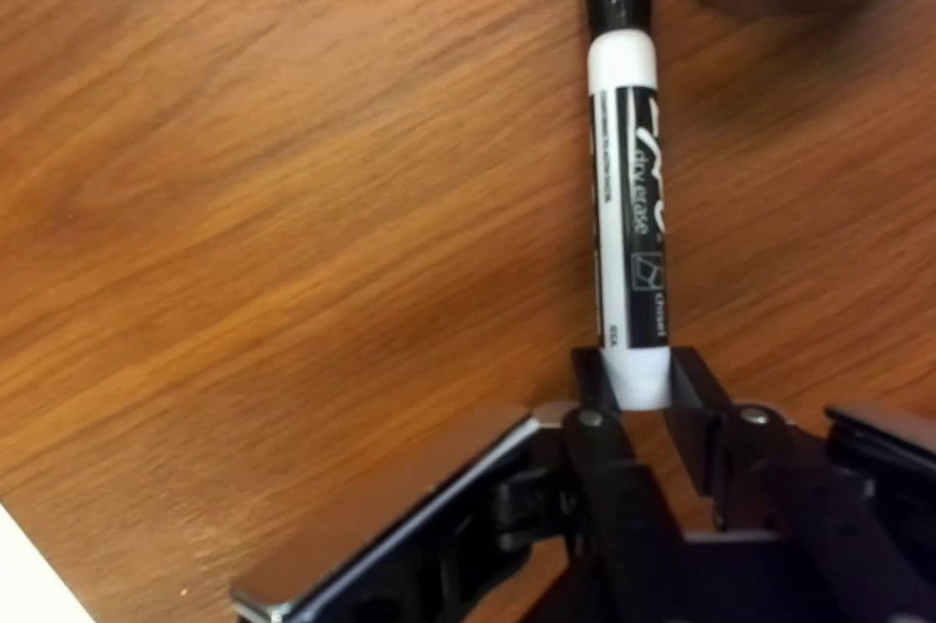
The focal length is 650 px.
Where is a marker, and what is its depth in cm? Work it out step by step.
Position in the image: (623, 54)
Edges: (594, 206), (663, 203)
Span in the image = sqrt((663 - 594)^2 + (206 - 203)^2) = 69 px
True span: about 1.7 cm
Distance from the camera = focal length * true span / span in the image = 650 * 1.7 / 69 = 16.0 cm
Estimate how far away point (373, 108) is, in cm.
18.1
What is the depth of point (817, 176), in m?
0.183
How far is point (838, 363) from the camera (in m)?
0.195
